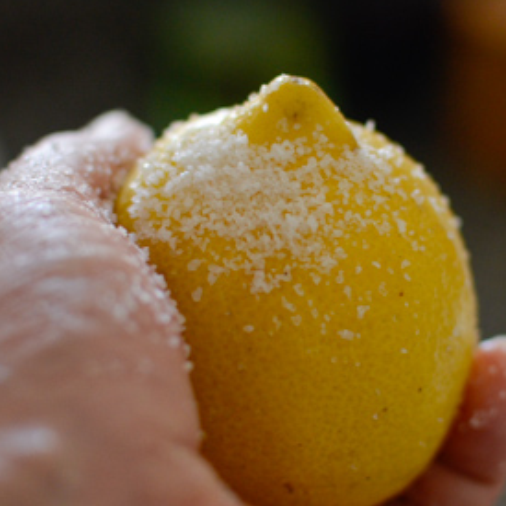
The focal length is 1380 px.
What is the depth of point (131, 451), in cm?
22.6
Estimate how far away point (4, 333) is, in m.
0.23
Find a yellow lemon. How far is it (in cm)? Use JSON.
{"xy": [308, 297], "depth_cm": 24.5}
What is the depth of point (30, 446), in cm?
22.2
